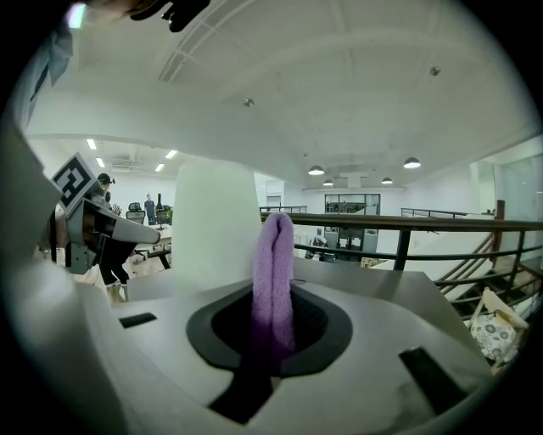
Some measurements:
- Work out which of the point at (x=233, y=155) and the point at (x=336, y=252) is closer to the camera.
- The nearer to the camera, of the point at (x=233, y=155) and the point at (x=336, y=252), is the point at (x=336, y=252).
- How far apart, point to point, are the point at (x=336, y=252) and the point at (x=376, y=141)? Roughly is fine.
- Straight-line distance, the point at (x=336, y=252) to the point at (x=376, y=141): 450 centimeters.
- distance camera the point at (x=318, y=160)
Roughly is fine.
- The distance between the lens and the point at (x=318, y=160) is 470 centimeters.
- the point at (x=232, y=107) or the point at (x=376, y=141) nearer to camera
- Looking at the point at (x=232, y=107) and the point at (x=376, y=141), the camera sits closer to the point at (x=232, y=107).
